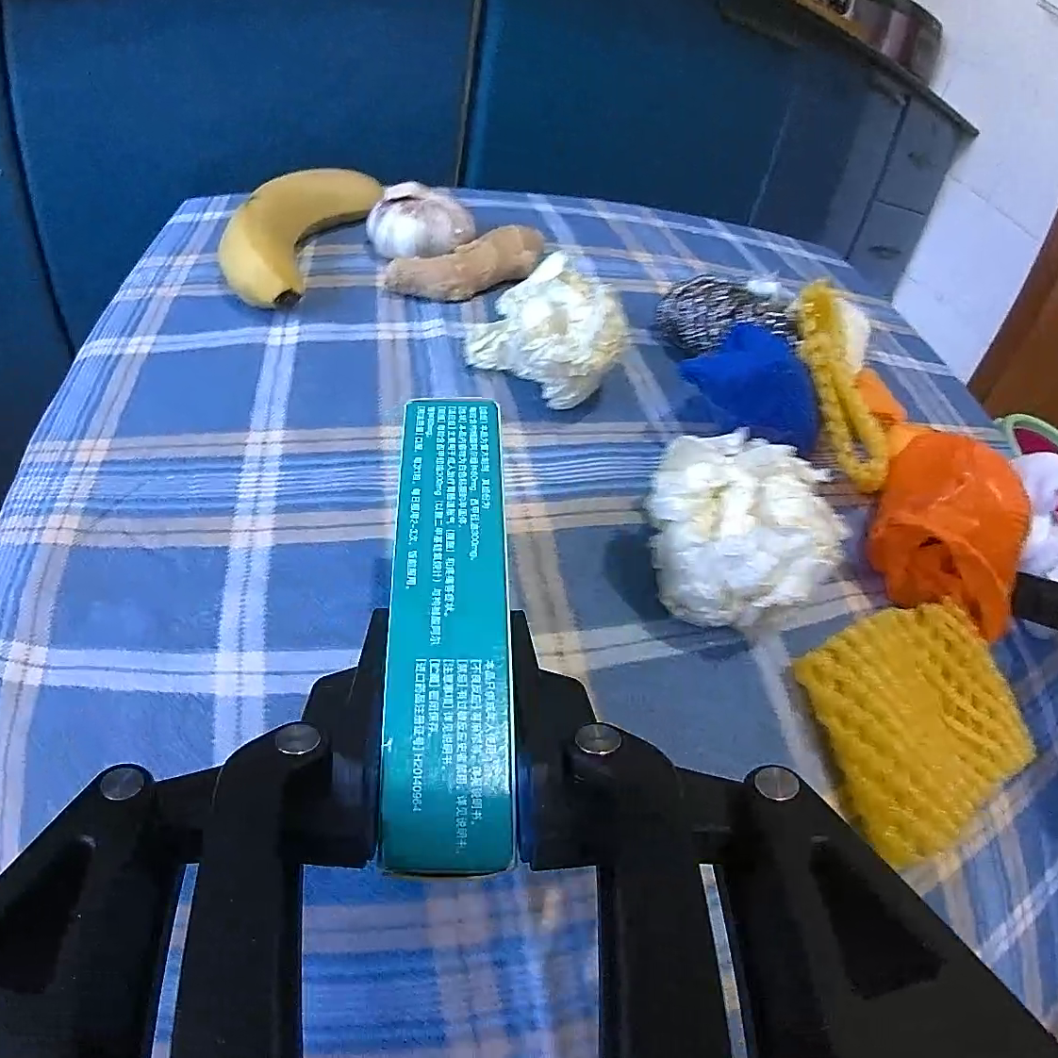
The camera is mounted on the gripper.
> If the photo were flipped horizontally, which side would the banana be on, left or right?
[1] left
[2] right
[2]
> Moving the banana which way, right or left, would make it less off-centre in the picture?
[1] left
[2] right
[2]
